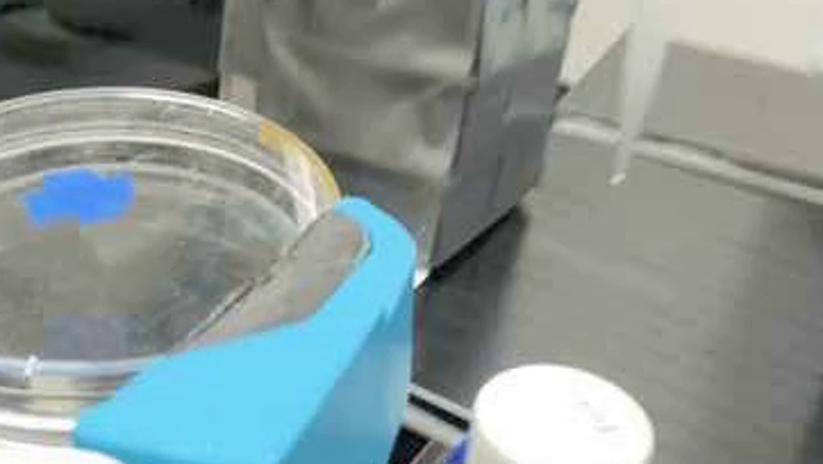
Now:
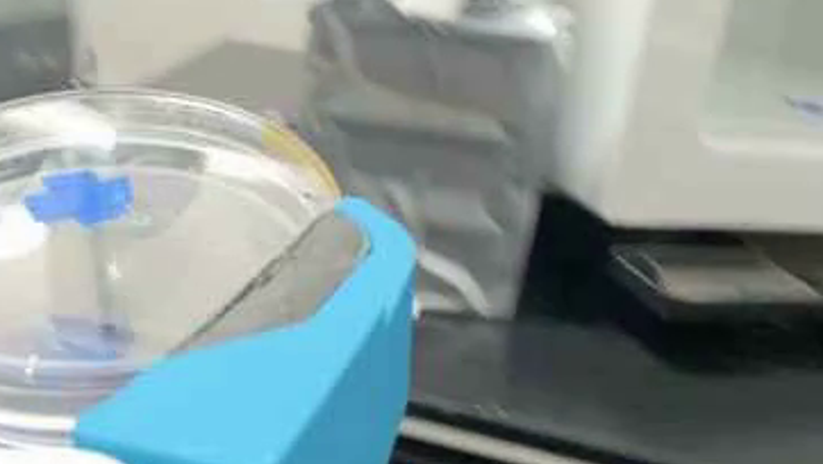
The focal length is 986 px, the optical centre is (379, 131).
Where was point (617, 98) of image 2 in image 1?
out of view
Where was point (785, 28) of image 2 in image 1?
out of view
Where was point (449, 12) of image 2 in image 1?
out of view
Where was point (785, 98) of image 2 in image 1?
out of view
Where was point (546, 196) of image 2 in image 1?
out of view
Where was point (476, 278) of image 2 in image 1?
out of view
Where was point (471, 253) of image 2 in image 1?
out of view
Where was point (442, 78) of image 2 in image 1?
out of view
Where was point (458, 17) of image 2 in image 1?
out of view
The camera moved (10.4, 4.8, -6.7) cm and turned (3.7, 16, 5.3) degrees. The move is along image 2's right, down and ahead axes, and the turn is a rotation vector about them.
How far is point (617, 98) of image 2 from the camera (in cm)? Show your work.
Match in image 1: out of view, so can't triangulate
Estimated depth ≈ 37.4 cm
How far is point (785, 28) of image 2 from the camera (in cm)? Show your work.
Match in image 1: out of view, so can't triangulate
Estimated depth ≈ 67.7 cm
